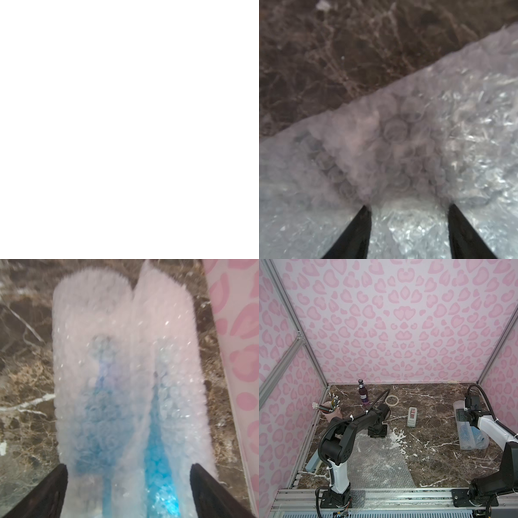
Before approaching the flat bubble wrap sheet at (475, 112), how far must I move horizontally and vertically to be lined up in inches?
Answer:
I'd say 1.2 inches right and 2.5 inches up.
If I'm looking through this camera, how far away is the flat bubble wrap sheet at (475, 112) in inches?
Answer:
2.6 inches from the camera.
